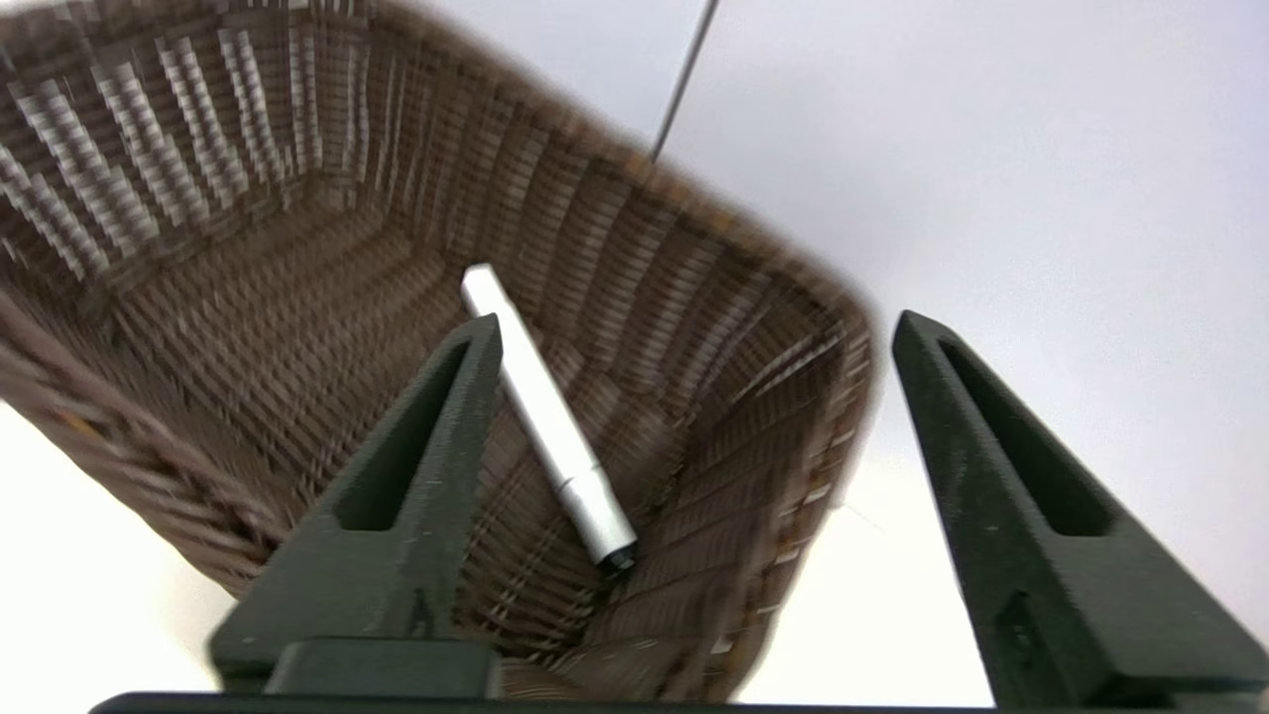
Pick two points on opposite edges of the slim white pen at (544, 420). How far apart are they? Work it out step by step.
Real size ~ 2.0 cm
Opposite edges: (525, 430), (569, 408)
Size in the image = sqrt((569 - 525)**2 + (430 - 408)**2) = 49 px
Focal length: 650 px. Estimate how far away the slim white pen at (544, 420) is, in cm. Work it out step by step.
Distance = focal length * real size / size in the image = 650 * 2.0 / 49 = 26.5 cm
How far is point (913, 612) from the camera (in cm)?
29.4
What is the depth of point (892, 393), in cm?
26.5
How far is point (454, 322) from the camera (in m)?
0.30
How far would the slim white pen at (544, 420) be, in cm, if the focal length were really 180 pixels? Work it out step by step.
Distance = focal length * real size / size in the image = 180 * 2.0 / 49 = 7.3 cm
